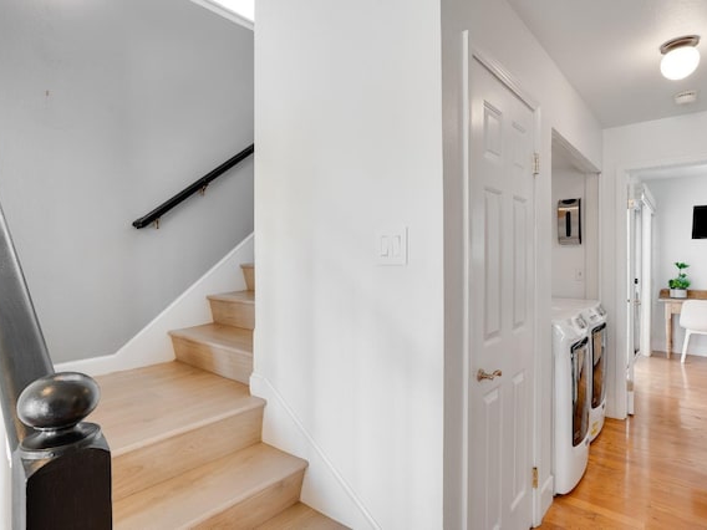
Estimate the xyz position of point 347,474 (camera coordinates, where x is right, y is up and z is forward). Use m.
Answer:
(-0.02, -0.80, 1.54)

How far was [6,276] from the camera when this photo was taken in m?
0.62

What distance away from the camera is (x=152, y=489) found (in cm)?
147

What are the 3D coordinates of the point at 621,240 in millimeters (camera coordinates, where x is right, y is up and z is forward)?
(2222, 201, 3279)

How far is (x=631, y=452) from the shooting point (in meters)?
2.77

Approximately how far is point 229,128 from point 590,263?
3.17 m

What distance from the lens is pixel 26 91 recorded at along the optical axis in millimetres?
2027

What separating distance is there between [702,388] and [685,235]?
8.36 feet

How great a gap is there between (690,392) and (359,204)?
4423 mm

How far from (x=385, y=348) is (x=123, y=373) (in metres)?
1.68

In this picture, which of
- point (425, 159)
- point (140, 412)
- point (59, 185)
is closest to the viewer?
point (425, 159)

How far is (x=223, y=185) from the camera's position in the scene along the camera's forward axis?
2.97 meters

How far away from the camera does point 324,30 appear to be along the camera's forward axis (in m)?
1.60

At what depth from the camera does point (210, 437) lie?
1.66m

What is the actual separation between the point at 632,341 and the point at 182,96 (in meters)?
4.27

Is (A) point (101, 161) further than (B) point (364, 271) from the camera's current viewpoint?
Yes

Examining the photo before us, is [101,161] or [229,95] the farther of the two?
[229,95]

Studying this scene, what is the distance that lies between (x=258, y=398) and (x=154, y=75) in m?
2.09

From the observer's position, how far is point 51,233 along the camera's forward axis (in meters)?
2.13

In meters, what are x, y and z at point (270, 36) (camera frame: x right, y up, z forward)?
(-0.38, 1.04, 1.84)

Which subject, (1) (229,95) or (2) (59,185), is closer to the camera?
(2) (59,185)

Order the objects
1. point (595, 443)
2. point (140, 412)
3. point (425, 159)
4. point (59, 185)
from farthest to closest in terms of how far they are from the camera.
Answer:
point (595, 443), point (59, 185), point (140, 412), point (425, 159)

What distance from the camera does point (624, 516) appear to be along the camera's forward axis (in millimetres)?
2059
